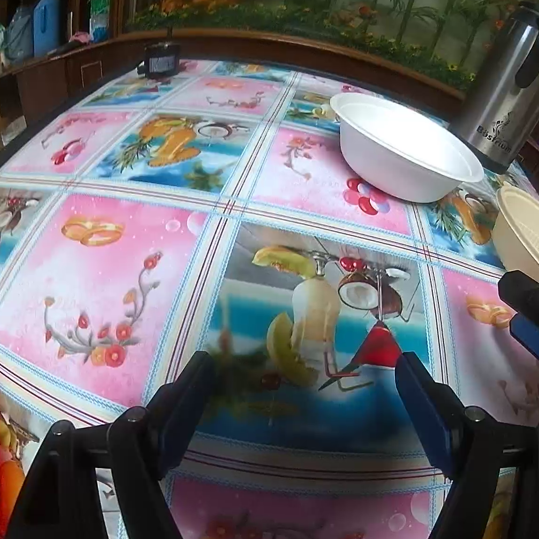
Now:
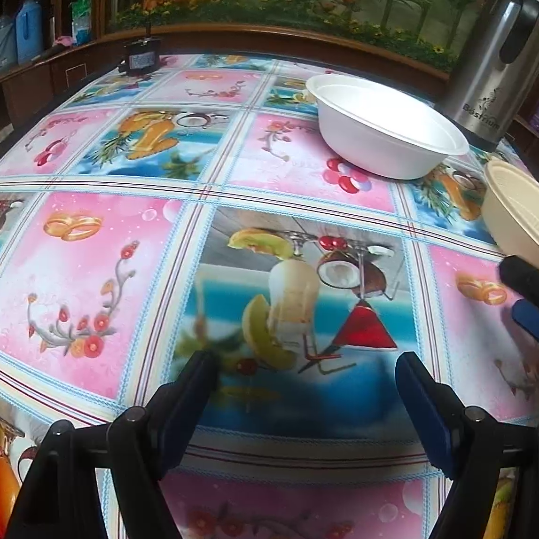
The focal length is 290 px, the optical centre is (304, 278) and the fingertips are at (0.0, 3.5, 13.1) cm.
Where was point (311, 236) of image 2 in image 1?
[333, 256]
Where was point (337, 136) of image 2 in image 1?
[359, 157]
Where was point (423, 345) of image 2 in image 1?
[434, 366]
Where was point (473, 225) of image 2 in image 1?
[484, 249]
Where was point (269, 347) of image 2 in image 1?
[292, 363]
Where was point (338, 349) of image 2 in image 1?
[357, 368]
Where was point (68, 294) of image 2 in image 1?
[88, 300]
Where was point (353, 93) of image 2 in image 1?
[373, 113]
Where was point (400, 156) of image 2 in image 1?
[418, 180]
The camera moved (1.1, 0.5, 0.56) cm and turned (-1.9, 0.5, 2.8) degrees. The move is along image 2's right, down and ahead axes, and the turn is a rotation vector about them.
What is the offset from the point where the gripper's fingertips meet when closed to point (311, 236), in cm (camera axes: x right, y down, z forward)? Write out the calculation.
Same point in image 1: (333, 256)
Lens distortion: small
With the camera's turn undone = (333, 256) rotated by (1.9, -0.5, -2.8) degrees = (329, 245)
Parallax in x = 329 - 311 = 18 px
Pixels from centre = 329 - 304 = 25 px
Depth = (focal length × move right - pixels from centre × move ahead) / parallax = (290 × 1.1 - 25 × 0.56) / 18 = (319 - 14) / 18 = 305 / 18 = 16.9 cm
Right of the camera = (x - centre x) × depth / focal length = (311 - 304) × 16.9 / 290 = 0.4 cm
Down from the camera = (y - centre y) × depth / focal length = (236 - 278) × 16.9 / 290 = -2.4 cm
Offset = (right, down, depth) - fingertips = (0.4, -2.4, 16.9) - (0.0, 3.5, 13.1) = (0.4, -5.9, 3.8) cm
Between the fingers? no
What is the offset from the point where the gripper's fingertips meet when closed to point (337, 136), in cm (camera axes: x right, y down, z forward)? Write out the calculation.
Same point in image 1: (359, 157)
Lens distortion: large, but it has little effect on this depth
With the camera's turn undone = (359, 157) rotated by (1.9, -0.5, -2.8) degrees = (351, 143)
Parallax in x = 351 - 337 = 14 px
Pixels from centre = 351 - 304 = 47 px
Depth = (focal length × move right - pixels from centre × move ahead) / parallax = (290 × 1.1 - 47 × 0.56) / 14 = (319 - 26.32) / 14 = 292.68 / 14 = 20.9 cm
Right of the camera ≈ 2.6 cm
Down from the camera ≈ -11.2 cm
Offset = (right, down, depth) - fingertips = (2.6, -11.2, 20.9) - (0.0, 3.5, 13.1) = (2.6, -14.7, 7.8) cm
Between the fingers? no
